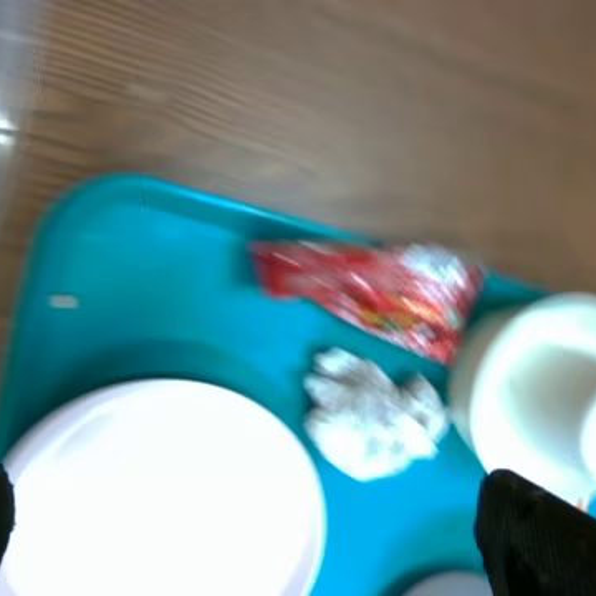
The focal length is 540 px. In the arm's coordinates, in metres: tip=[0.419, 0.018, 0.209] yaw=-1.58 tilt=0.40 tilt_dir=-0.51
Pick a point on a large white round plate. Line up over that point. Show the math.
Large white round plate: at (166, 479)
Spot straight below the gripper: (170, 320)
Offset right in the picture: about -0.003 m
Offset up in the picture: about -0.092 m
Picture right, in the arm's axes = (cos(yaw), sin(yaw)) = (cos(-1.58), sin(-1.58)) = (-0.009, -1.000)
Picture up, in the arm's axes = (-sin(yaw), cos(yaw)) = (1.000, -0.009)
Move = offset right * picture right + offset up * picture up = -0.003 * (-0.009, -1.000) + (-0.092) * (1.000, -0.009) = (-0.092, 0.004) m
Goal = tip + move = (0.419, 0.018) + (-0.092, 0.004) = (0.327, 0.022) m
Distance to move = sqrt((-0.092)^2 + 0.004^2) = 0.092 m
Already lined up (within 0.02 m)? 0.092 >= 0.02, so no
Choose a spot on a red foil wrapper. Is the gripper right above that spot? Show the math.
Red foil wrapper: at (401, 290)
Spot straight below the gripper: (170, 320)
Offset right in the picture: about 0.127 m
Offset up in the picture: about 0.017 m
Picture right, in the arm's axes = (cos(yaw), sin(yaw)) = (cos(-1.58), sin(-1.58)) = (-0.009, -1.000)
Picture up, in the arm's axes = (-sin(yaw), cos(yaw)) = (1.000, -0.009)
Move = offset right * picture right + offset up * picture up = 0.127 * (-0.009, -1.000) + 0.017 * (1.000, -0.009) = (0.016, -0.127) m
Goal = tip + move = (0.419, 0.018) + (0.016, -0.127) = (0.435, -0.109) m
Distance to move = sqrt(0.016^2 + (-0.127)^2) = 0.128 m
Lined up (within 0.02 m)? 0.128 >= 0.02, so no
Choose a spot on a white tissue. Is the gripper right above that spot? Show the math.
White tissue: at (374, 424)
Spot straight below the gripper: (170, 320)
Offset right in the picture: about 0.116 m
Offset up in the picture: about -0.060 m
Picture right, in the arm's axes = (cos(yaw), sin(yaw)) = (cos(-1.58), sin(-1.58)) = (-0.009, -1.000)
Picture up, in the arm's axes = (-sin(yaw), cos(yaw)) = (1.000, -0.009)
Move = offset right * picture right + offset up * picture up = 0.116 * (-0.009, -1.000) + (-0.060) * (1.000, -0.009) = (-0.061, -0.115) m
Goal = tip + move = (0.419, 0.018) + (-0.061, -0.115) = (0.358, -0.097) m
Distance to move = sqrt((-0.061)^2 + (-0.115)^2) = 0.130 m
Lined up (within 0.02 m)? 0.130 >= 0.02, so no
